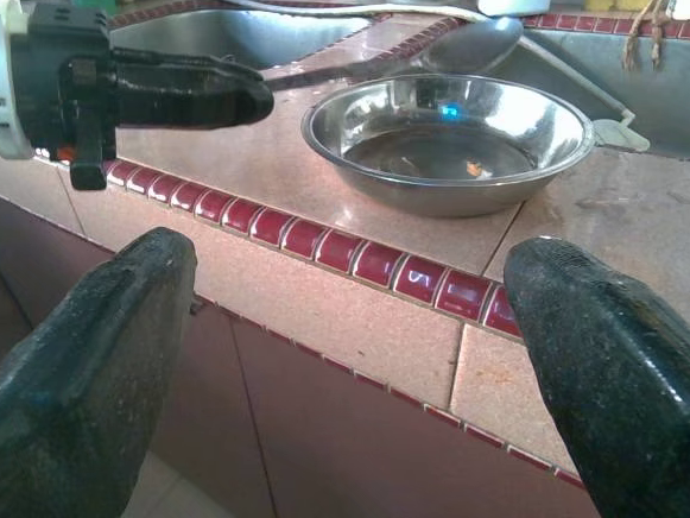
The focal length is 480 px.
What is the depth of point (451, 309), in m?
0.192
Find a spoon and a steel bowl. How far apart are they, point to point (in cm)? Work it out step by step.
Spoon: pixel (472, 49), depth ≈ 55.7 cm
Steel bowl: pixel (435, 144), depth ≈ 29.0 cm
Gap across the image ≈ 19.0 cm
Depth gap = 55.7 - 29.0 = 26.7 cm
Total distance = √(gap across the image² + depth gap²) = √(19.0² + 26.7²) = 32.8 cm
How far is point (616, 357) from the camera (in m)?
0.066
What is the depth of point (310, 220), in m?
0.240
